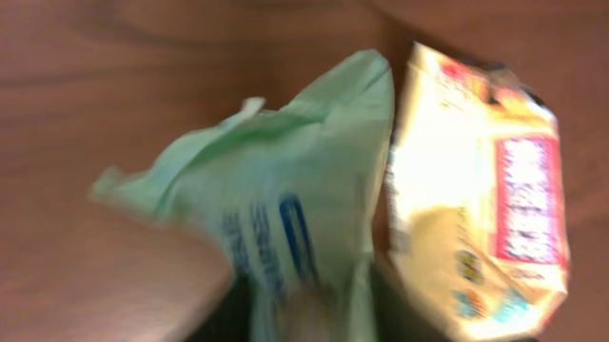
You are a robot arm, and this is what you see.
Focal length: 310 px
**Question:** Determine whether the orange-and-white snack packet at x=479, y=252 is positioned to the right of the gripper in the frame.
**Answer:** yes

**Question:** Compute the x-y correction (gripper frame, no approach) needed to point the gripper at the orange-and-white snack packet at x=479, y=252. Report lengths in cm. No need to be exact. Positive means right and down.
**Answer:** (12, 6)

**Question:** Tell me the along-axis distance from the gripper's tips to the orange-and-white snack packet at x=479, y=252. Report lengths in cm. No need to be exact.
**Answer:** 9

